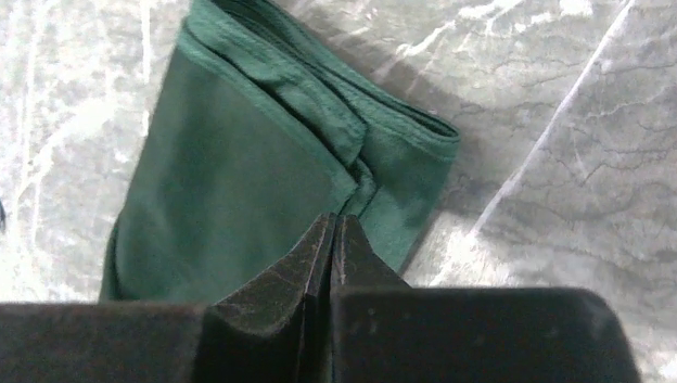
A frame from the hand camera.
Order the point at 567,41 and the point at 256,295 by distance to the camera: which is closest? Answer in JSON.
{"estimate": "point at 256,295"}
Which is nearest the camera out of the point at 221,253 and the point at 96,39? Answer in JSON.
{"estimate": "point at 221,253"}
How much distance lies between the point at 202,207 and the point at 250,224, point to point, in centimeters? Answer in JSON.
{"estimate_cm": 2.8}
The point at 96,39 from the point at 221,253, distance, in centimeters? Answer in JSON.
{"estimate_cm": 14.5}
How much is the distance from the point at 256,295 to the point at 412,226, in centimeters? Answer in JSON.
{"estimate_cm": 9.6}
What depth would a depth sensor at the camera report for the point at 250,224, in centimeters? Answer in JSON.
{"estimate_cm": 21.4}
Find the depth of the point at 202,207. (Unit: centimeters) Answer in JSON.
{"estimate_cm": 22.5}
